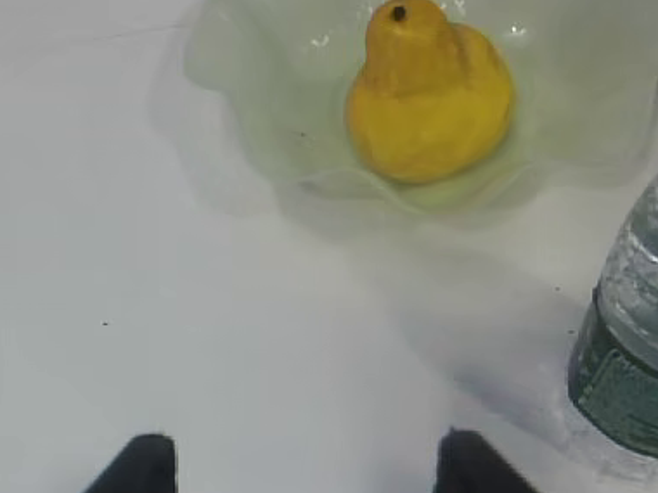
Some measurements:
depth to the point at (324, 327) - 36 centimetres
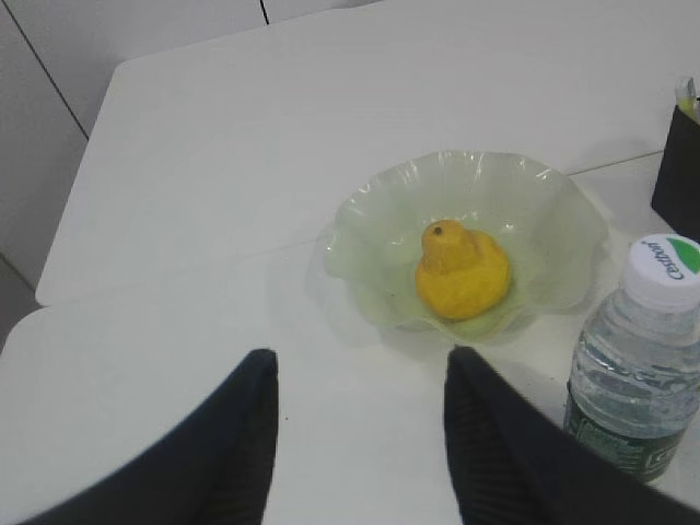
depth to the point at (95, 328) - 50 centimetres
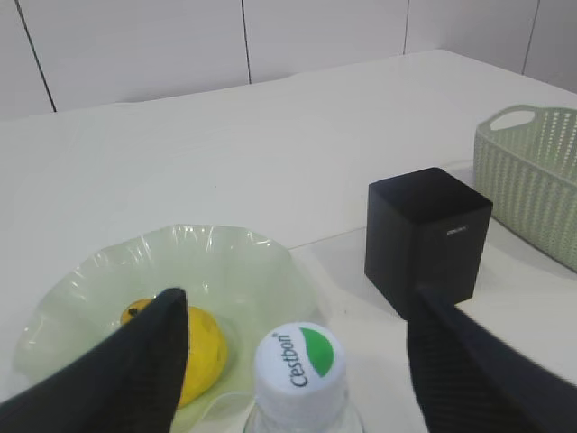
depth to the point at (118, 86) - 91 centimetres
